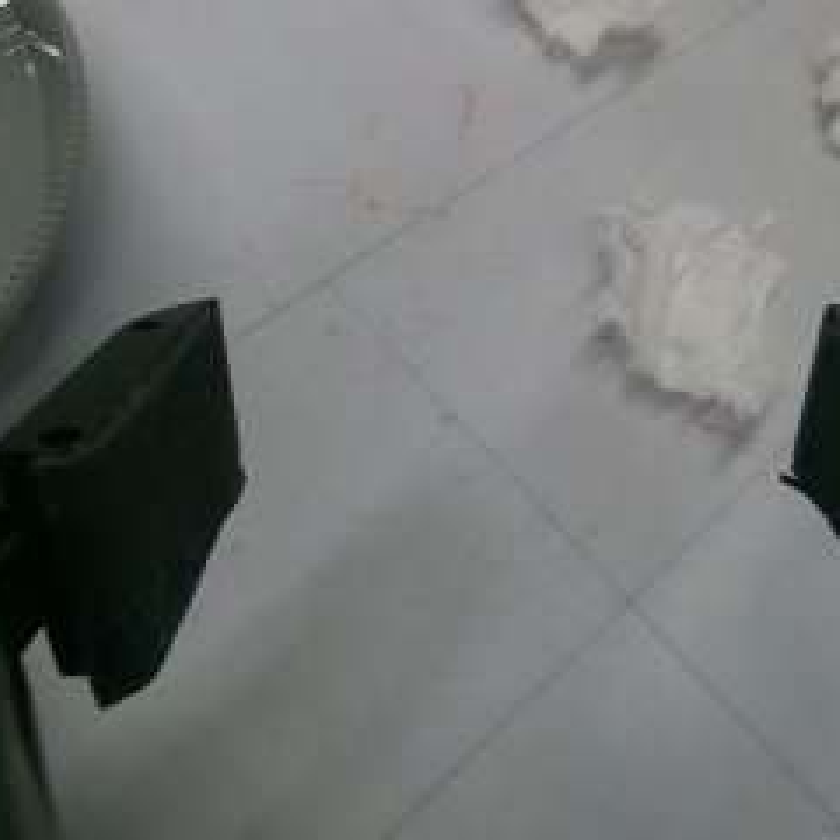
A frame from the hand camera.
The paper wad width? 1.4in
